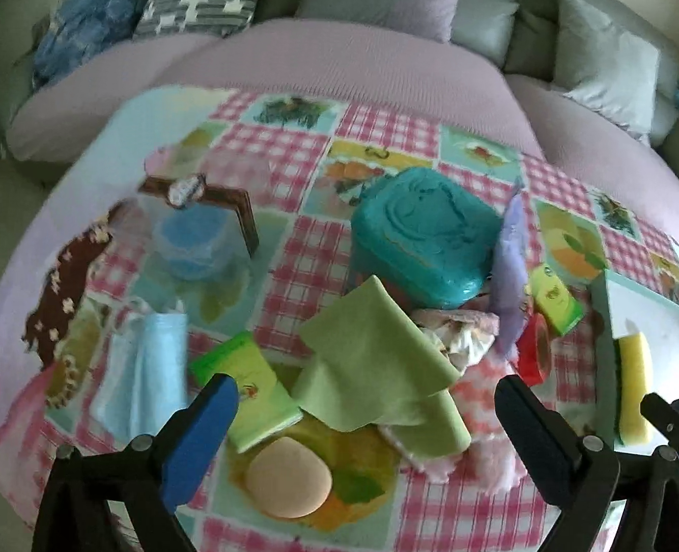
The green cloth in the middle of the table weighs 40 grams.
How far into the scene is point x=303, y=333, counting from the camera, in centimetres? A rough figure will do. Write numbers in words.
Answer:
Seventeen centimetres.
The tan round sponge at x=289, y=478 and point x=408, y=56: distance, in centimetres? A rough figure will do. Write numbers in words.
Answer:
Sixty-nine centimetres.
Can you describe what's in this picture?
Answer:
A table with a patchwork-style fruit print cover holds assorted household items, including cloths, small green packets and a teal-lidded container, with a cushioned sofa behind it and black gripper fingers in front.
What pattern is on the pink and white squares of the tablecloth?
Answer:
Checked
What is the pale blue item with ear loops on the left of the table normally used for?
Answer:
Covering the nose and mouth
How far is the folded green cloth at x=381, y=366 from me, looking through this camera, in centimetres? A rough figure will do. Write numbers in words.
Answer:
Fifteen centimetres.
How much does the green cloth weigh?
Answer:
The green cloth weighs 40 grams.
